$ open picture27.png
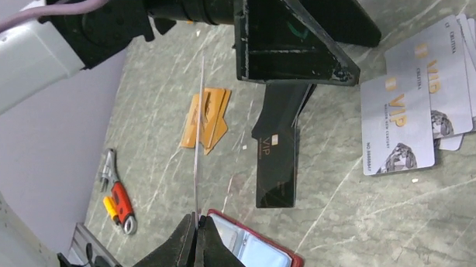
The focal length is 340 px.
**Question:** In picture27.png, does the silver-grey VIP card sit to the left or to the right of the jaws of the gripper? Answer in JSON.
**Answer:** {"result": "right"}

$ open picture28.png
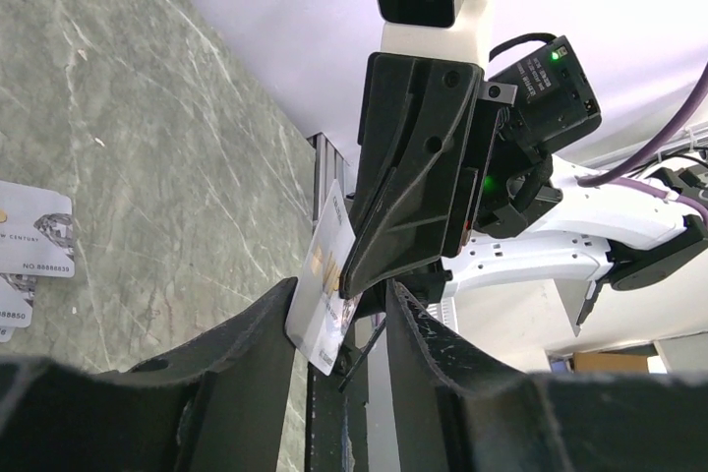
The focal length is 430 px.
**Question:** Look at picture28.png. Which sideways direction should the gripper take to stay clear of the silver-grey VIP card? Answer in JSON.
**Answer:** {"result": "right"}

